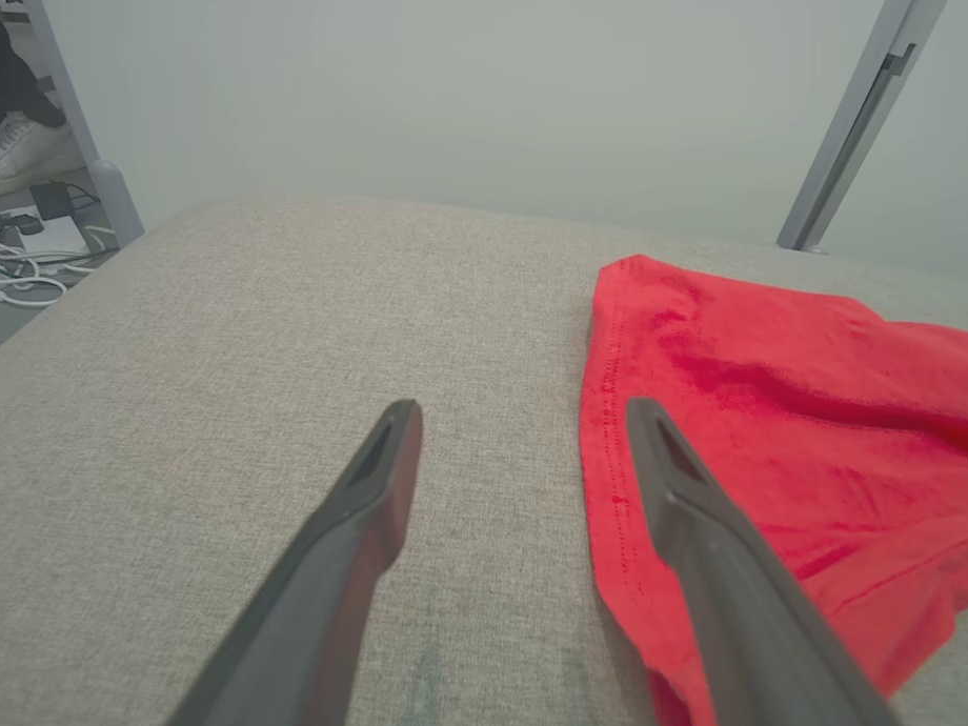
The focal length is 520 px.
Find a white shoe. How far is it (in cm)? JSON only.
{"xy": [34, 155], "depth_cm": 109.5}
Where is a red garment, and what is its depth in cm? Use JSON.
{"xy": [931, 455], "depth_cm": 23.5}
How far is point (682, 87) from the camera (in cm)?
59.8
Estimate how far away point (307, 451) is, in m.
0.216
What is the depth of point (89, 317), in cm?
28.3
